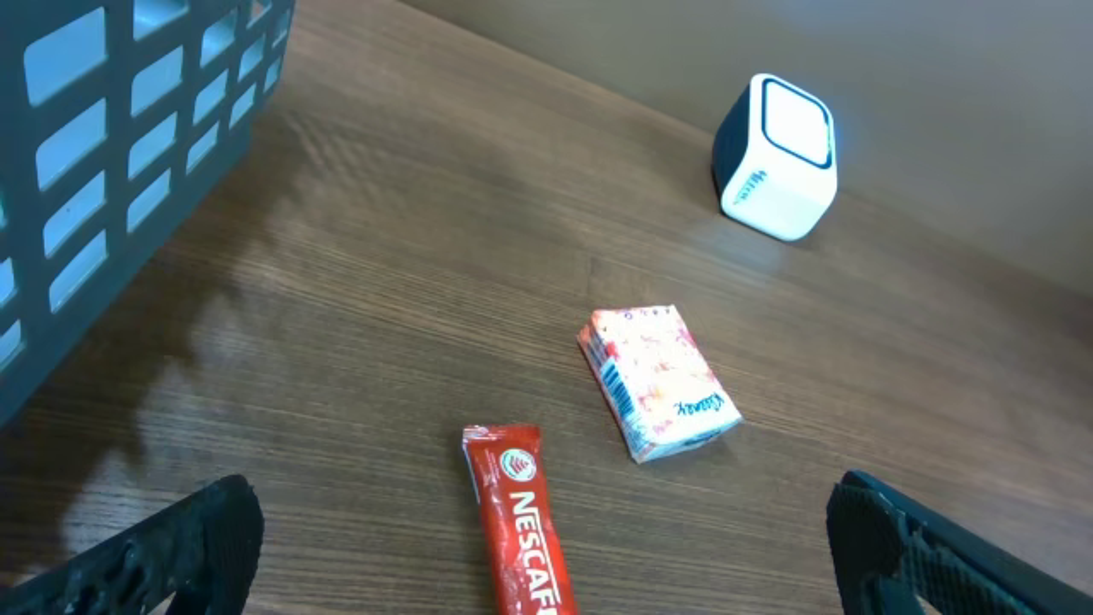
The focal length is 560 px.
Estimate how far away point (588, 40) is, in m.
0.53
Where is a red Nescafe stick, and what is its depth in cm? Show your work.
Location: (499, 445)
Edges: (485, 527), (549, 514)
Size in the image = sqrt((549 - 485)**2 + (527 - 514)**2) = 65 px
True size ~ 2.4 cm
Distance from the camera = focal length * true size / size in the image = 560 * 2.4 / 65 = 20.7 cm
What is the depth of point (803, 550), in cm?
26.4
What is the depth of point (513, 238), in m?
0.34
